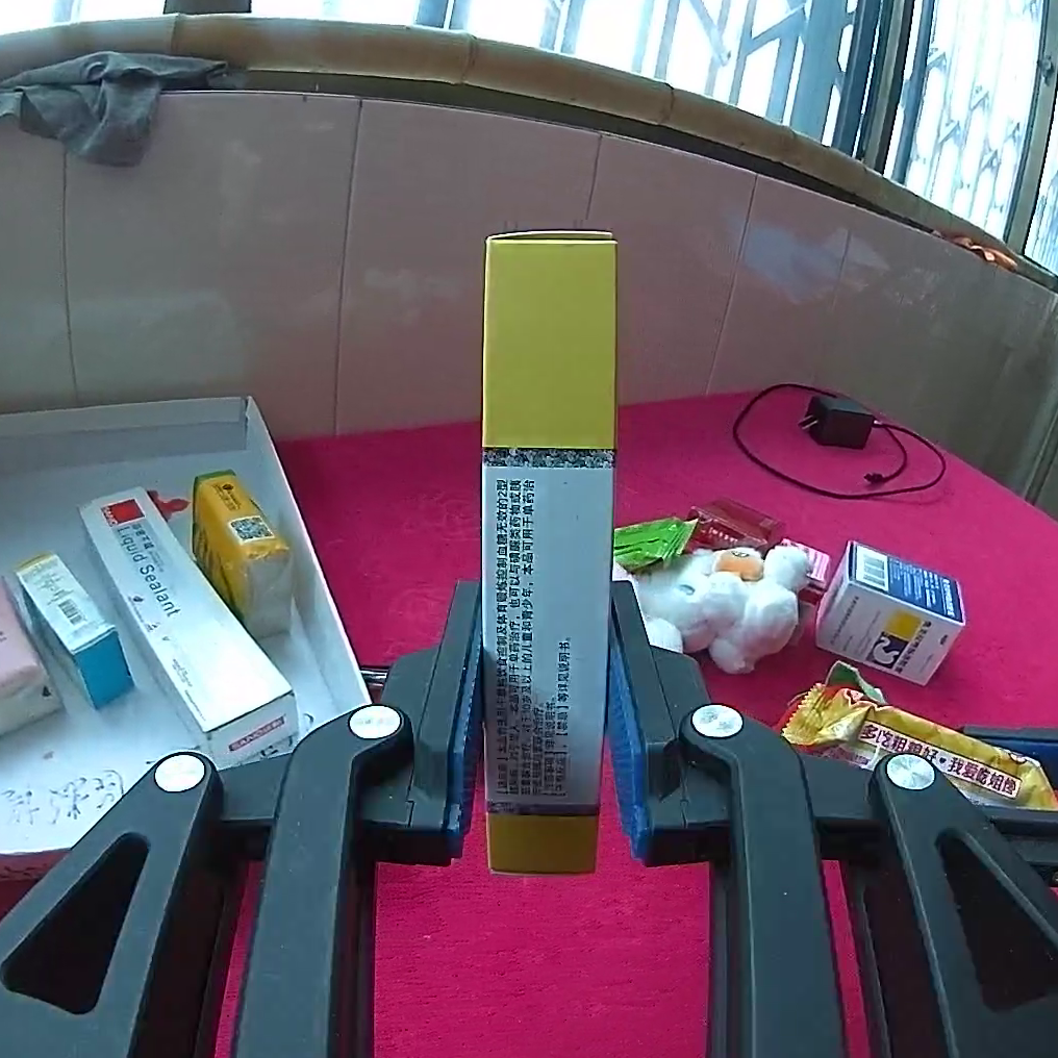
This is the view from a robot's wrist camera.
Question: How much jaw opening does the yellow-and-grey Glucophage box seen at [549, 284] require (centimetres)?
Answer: 2.0 centimetres.

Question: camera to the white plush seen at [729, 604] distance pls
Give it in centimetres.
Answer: 29.6 centimetres.

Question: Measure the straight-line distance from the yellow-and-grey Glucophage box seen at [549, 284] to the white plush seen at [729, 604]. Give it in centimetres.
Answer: 24.1 centimetres.

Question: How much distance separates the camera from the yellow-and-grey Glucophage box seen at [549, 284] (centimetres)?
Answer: 9.7 centimetres.

